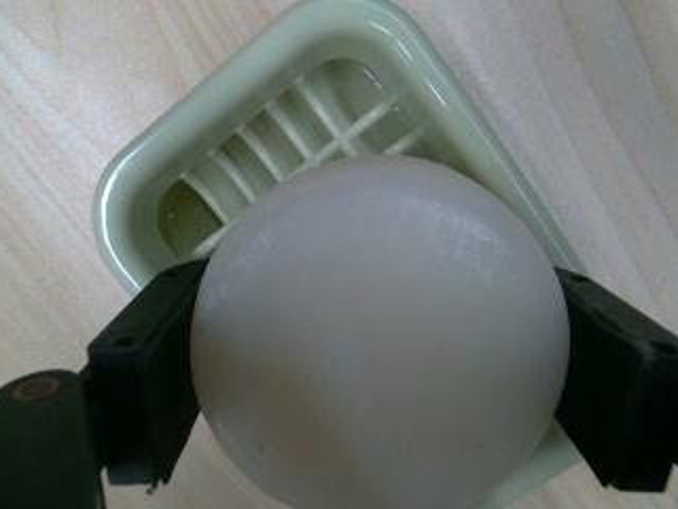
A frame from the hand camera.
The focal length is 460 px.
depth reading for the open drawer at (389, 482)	No open drawer visible
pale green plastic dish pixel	(193, 160)
